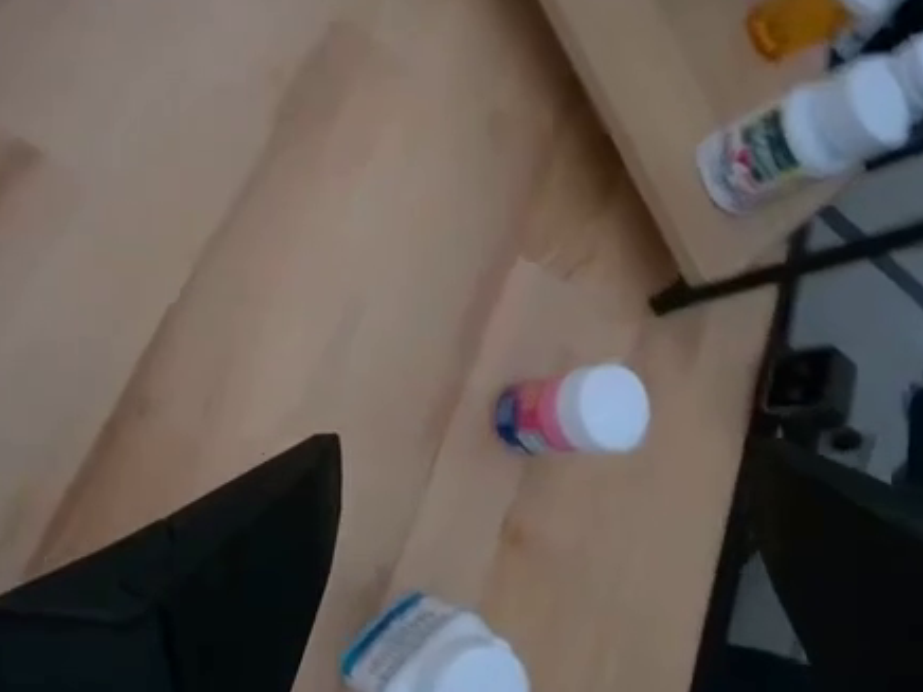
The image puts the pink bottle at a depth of 298 millimetres.
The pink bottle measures 36 millimetres across.
